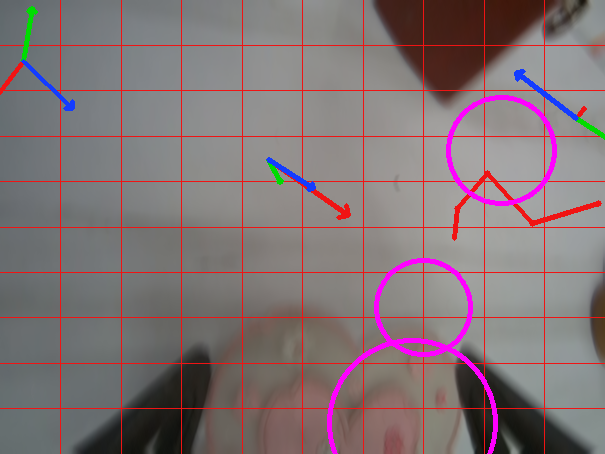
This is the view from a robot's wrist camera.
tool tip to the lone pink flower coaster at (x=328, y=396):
2.8 centimetres
